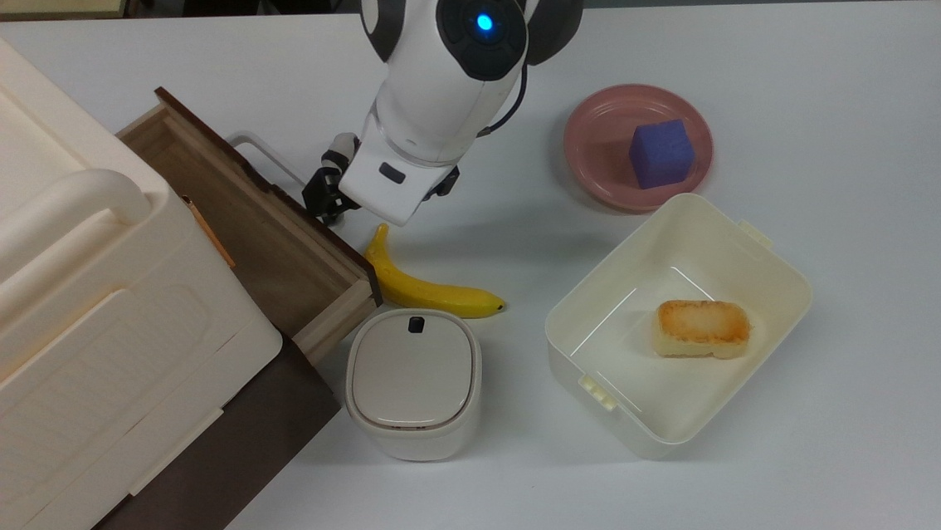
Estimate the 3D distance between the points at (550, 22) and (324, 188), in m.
0.26
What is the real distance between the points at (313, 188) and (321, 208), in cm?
2.1
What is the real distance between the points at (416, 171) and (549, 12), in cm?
16.7
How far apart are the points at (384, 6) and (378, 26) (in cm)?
1.6
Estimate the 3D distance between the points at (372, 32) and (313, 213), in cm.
22.1
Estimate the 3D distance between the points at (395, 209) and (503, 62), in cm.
16.1
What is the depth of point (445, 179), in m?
0.76
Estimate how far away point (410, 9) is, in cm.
53.2
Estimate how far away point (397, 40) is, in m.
0.55
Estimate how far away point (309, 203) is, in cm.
72.6
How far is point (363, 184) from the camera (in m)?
0.60
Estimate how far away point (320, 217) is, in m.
0.76
